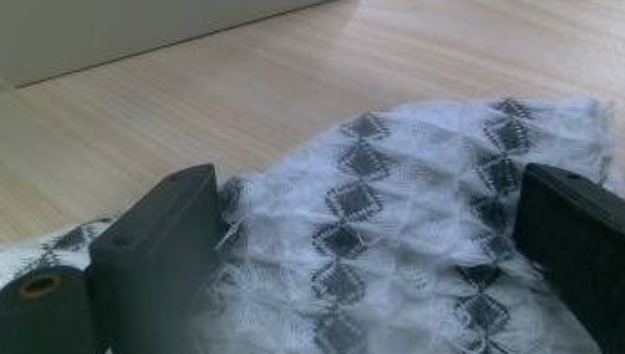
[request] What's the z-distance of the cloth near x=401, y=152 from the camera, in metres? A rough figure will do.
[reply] Roughly 0.09 m.
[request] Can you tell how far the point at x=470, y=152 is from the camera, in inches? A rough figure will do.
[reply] Somewhere near 4 in.
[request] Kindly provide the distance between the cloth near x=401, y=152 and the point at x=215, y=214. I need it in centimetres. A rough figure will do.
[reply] The distance is about 4 cm.
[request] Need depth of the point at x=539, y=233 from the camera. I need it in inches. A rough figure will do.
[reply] Roughly 3 in from the viewpoint.
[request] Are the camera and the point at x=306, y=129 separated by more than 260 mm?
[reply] No.
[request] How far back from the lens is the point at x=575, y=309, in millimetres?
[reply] Maybe 68 mm.
